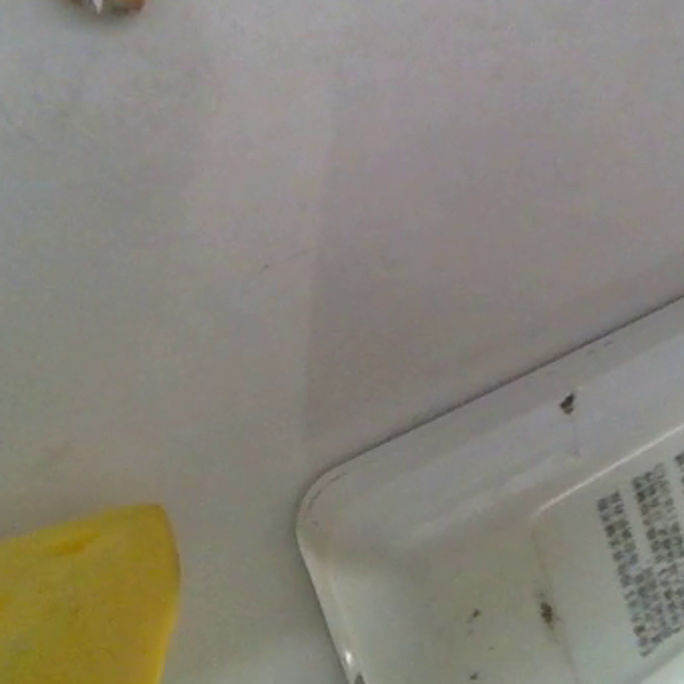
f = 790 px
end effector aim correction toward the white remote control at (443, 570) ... Right: 0.1 centimeters / down: 0.6 centimeters
